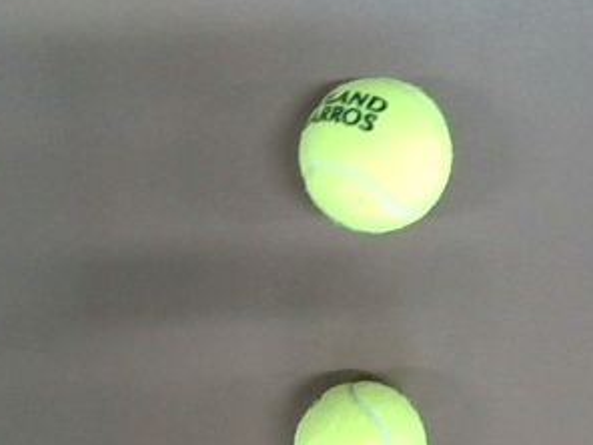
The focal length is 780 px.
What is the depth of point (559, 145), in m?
0.378
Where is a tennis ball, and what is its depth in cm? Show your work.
Position in the image: (373, 139)
Edges: (299, 155), (451, 155)
Apparent span = 451 − 299 = 152 px
Actual span ≈ 6.5 cm
Depth = focal length × actual span ÷ apparent span = 780 × 6.5 ÷ 152 = 33.4 cm
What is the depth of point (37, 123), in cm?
36.5
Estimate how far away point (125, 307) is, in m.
0.398
